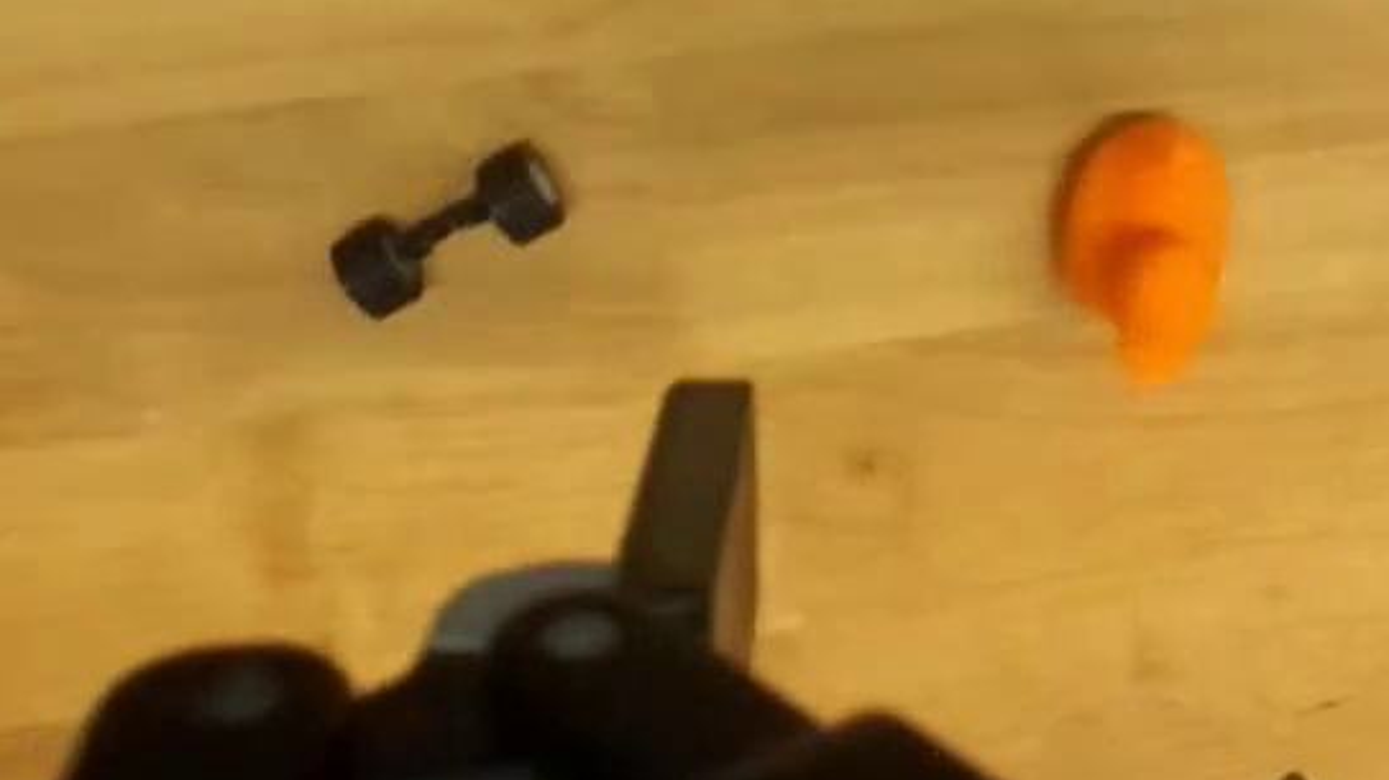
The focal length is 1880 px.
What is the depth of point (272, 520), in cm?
45.6
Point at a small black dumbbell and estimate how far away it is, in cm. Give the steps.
Position in the image: (451, 234)
Opposite edges: (340, 286), (556, 174)
Size in the image = √((556 - 340)² + (286 - 174)²) = 243 px
Physical size ≈ 5.5 cm
Distance from the camera = focal length · physical size / size in the image = 1880 · 5.5 / 243 = 42.6 cm
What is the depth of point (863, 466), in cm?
45.8
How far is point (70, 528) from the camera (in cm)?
45.5
